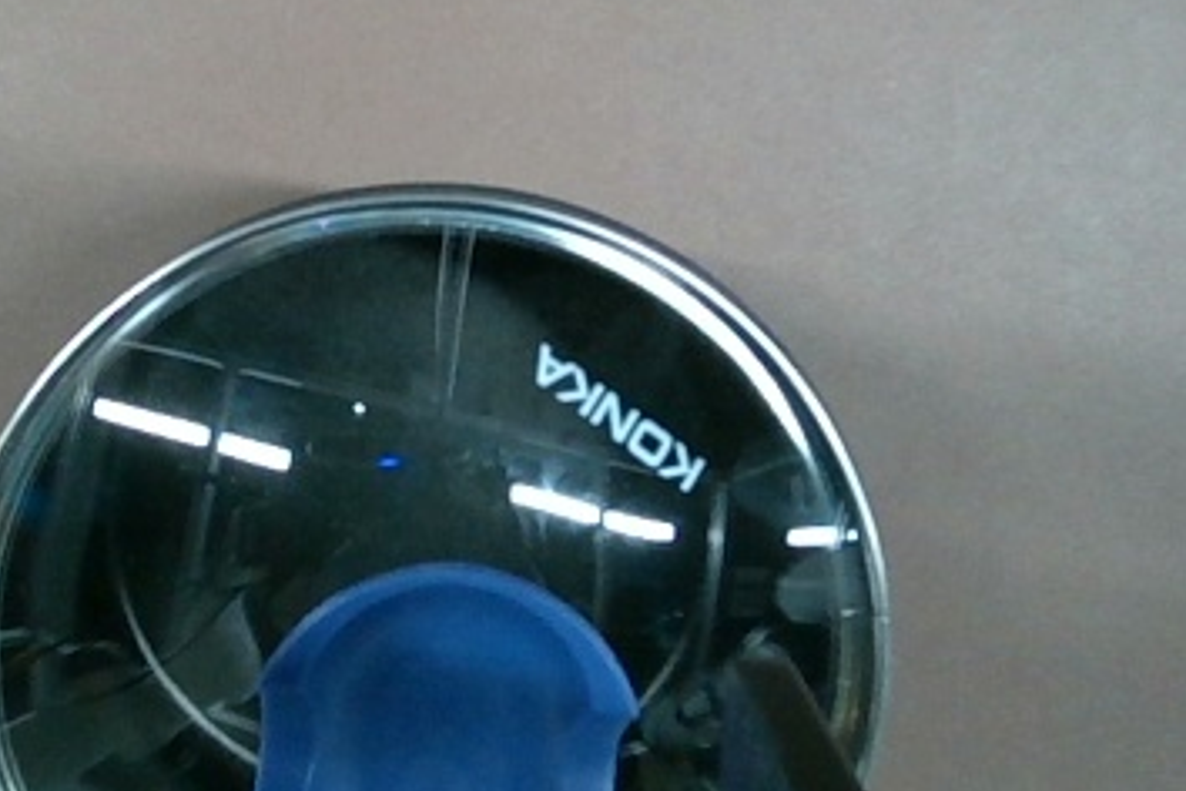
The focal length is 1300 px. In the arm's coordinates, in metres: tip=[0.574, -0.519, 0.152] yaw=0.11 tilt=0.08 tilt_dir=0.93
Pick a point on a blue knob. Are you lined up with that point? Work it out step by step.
Blue knob: at (443, 772)
Going straight down, the gripper lands at: (346, 672)
Gap right in the image ~ 0.014 m
Gap up in the image ~ -0.017 m
Image right, in the arm's axes = (cos(yaw), sin(yaw)) = (cos(0.11), sin(0.11)) = (0.994, 0.110)
Image up, in the arm's axes = (-sin(yaw), cos(yaw)) = (-0.110, 0.994)
Move = gap right * image right + gap up * image up = 0.014 * (0.994, 0.110) + (-0.017) * (-0.110, 0.994) = (0.016, -0.015) m
New position = tip + move = (0.574, -0.519) + (0.016, -0.015) = (0.590, -0.534) m
Distance to move = sqrt(0.016**2 + (-0.015)**2) = 0.022 m
Lined up (within 0.02 m)? 0.022 >= 0.02, so no
